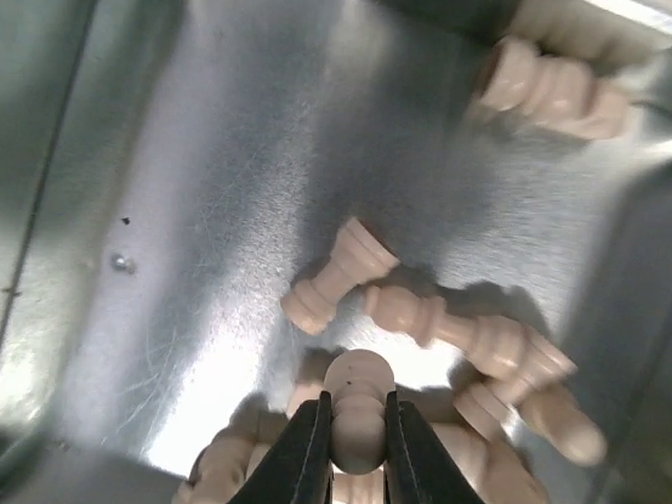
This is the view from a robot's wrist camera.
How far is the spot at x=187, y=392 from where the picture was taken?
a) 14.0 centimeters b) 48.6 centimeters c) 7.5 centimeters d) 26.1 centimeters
a)
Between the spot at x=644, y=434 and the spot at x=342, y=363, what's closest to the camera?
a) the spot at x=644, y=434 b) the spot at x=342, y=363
b)
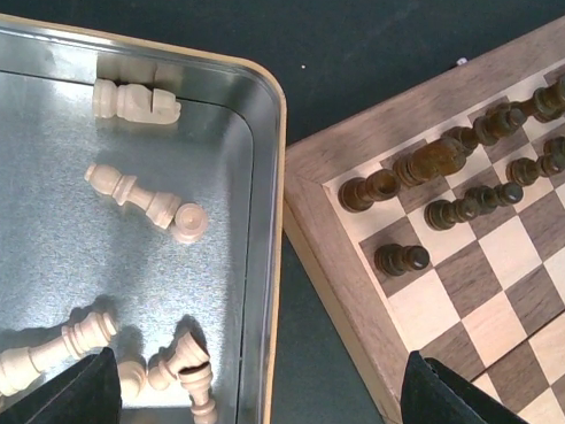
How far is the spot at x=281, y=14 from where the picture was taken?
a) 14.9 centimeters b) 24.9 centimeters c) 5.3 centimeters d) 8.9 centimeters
b)
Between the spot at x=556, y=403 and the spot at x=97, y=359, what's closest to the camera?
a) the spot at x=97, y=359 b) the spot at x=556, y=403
a)
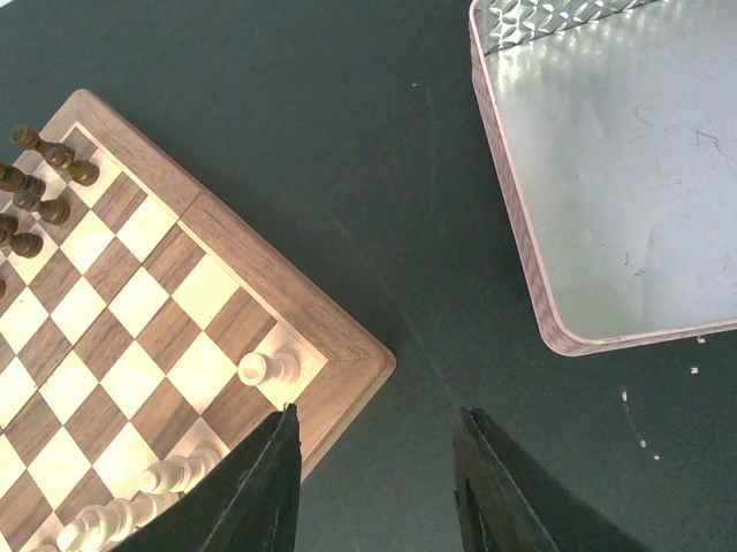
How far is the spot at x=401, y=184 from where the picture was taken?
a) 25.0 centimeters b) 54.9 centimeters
a)
